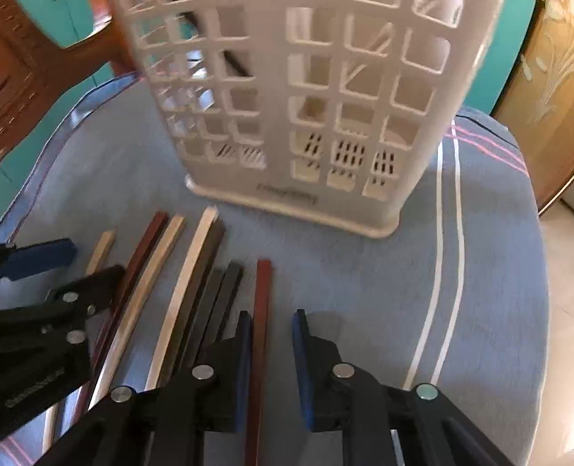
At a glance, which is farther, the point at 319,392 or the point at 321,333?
the point at 321,333

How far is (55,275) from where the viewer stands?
0.125 metres

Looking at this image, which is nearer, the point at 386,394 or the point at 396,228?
the point at 386,394

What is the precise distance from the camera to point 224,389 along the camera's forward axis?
0.069 m

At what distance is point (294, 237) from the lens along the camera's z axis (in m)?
0.143

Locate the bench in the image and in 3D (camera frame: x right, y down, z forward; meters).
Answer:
(367,295), at (0.039, 0.030, 0.126)

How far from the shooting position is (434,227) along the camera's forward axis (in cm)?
14.2

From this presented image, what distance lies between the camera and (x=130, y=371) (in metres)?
0.104

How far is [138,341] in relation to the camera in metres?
0.112

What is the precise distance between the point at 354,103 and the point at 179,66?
6.2 cm

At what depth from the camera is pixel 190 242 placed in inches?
5.59

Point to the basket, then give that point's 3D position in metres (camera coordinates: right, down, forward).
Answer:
[301, 95], at (0.005, -0.045, 0.082)

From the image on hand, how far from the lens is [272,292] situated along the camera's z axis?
0.128m

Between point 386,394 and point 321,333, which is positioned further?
point 321,333

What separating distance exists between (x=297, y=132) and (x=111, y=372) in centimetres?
14.2

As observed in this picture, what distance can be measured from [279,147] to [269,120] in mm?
14

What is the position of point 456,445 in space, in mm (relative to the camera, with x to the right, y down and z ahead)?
(43, 51, 42)

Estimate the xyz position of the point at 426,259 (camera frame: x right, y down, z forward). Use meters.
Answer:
(0.075, 0.013, 0.133)

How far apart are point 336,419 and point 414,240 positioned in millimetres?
108
